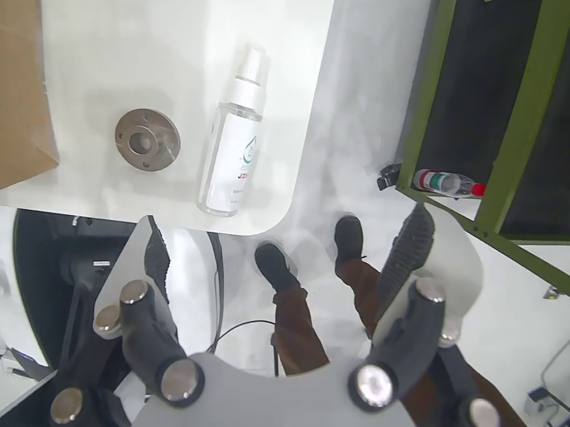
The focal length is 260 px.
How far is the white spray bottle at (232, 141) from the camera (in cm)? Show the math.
Real size ≈ 15.1 cm
Opposite edges: (217, 214), (253, 46)
Size in pixels = √((253 − 217)² + (214 − 46)²) = 172 px
Distance from the camera = focal length × real size ÷ size in pixels = 260 × 15.1 ÷ 172 = 22.8 cm
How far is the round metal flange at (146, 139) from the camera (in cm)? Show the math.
Real size ≈ 5.7 cm
Opposite edges: (123, 116), (170, 163)
Size in pixels = √((170 − 123)² + (163 − 116)²) = 66 px
Distance from the camera = focal length × real size ÷ size in pixels = 260 × 5.7 ÷ 66 = 22.5 cm
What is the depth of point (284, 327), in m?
0.729
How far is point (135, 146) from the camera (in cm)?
22.2
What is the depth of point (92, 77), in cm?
21.8
